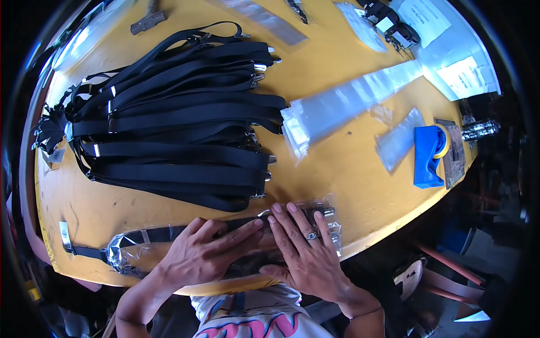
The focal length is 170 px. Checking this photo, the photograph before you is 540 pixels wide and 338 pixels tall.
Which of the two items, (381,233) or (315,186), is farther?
(381,233)

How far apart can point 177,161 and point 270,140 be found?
153 mm

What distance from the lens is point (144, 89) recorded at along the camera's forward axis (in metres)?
0.218

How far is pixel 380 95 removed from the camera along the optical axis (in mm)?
317

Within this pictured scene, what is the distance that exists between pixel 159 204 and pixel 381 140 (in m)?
0.452

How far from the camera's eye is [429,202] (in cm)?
38.3

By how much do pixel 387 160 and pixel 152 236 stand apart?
1.594 feet

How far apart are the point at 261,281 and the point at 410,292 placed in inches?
48.01

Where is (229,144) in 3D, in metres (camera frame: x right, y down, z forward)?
(-0.056, -0.052, 0.255)

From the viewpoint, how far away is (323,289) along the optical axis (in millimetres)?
228

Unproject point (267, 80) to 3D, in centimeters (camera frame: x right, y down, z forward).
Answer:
(0.0, -18.2, 28.4)

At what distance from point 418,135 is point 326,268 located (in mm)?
416

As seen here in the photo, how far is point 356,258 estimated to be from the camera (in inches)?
41.27

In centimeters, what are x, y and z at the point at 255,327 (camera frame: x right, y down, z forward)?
(-2.2, 27.3, 23.1)

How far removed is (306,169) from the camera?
0.287 m

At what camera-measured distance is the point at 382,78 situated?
32.0 centimetres

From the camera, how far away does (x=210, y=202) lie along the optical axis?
250 millimetres

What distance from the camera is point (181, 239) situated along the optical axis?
0.721 ft

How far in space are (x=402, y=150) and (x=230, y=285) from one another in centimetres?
48.8
